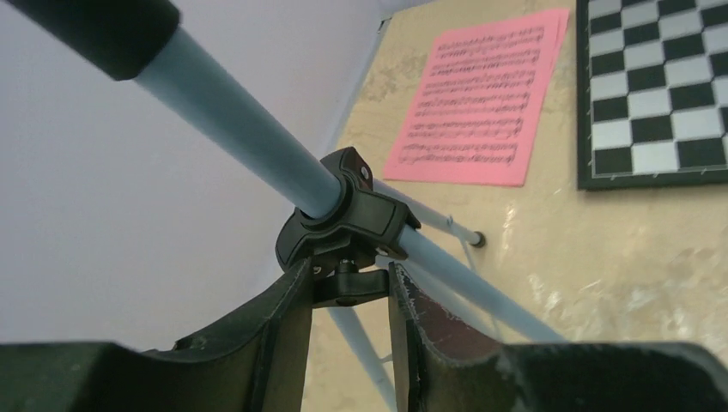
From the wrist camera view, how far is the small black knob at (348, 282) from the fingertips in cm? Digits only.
0.6

